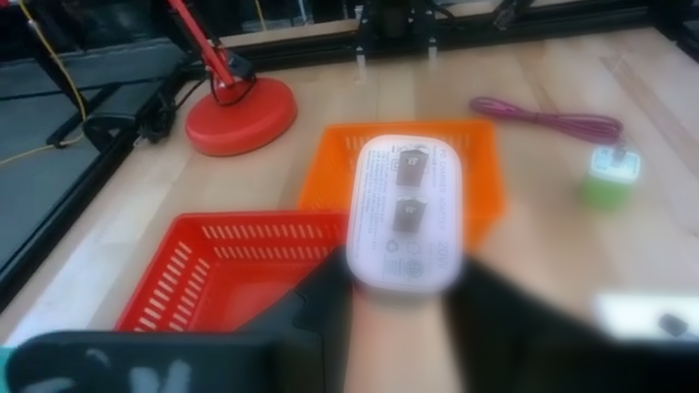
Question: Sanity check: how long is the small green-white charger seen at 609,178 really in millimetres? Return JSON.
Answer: {"answer_mm": 58}

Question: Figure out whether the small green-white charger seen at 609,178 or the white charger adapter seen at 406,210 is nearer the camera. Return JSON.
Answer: {"answer": "white charger adapter"}

